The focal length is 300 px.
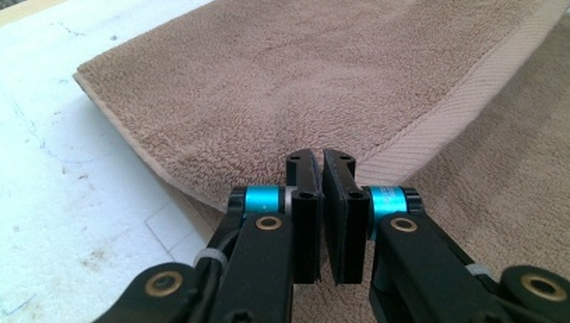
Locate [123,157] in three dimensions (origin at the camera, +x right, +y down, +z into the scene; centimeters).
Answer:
(-10.3, -0.3, 19.2)

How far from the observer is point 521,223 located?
6.35 inches

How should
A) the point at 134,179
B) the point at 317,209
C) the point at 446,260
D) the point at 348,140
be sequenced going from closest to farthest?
the point at 446,260 < the point at 317,209 < the point at 348,140 < the point at 134,179

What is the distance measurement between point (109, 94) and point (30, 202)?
0.254 ft

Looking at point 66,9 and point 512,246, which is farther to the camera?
point 66,9

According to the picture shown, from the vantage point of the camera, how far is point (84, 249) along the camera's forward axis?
0.521ft

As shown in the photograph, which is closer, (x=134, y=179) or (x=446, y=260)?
(x=446, y=260)

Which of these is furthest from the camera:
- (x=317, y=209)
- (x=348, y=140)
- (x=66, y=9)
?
(x=66, y=9)

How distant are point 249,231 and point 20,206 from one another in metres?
0.180

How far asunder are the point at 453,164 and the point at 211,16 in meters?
0.203

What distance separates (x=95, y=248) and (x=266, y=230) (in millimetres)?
135

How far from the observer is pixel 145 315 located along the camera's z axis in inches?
1.95

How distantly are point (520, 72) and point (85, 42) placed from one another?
360 mm

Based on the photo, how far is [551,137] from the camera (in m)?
0.194

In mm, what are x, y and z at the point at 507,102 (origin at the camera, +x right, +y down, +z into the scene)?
(159, -42, 213)

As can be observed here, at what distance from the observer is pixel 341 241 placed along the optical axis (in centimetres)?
8.1

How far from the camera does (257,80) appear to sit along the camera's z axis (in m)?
0.198

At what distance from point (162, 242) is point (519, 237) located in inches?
7.39

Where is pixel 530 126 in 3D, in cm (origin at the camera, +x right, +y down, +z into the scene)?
(16.4, -2.3, 20.0)

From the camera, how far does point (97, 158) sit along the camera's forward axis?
0.192 meters

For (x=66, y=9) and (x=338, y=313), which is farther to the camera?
(x=66, y=9)

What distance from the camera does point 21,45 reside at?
261mm

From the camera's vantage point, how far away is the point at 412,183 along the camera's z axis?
17.6cm
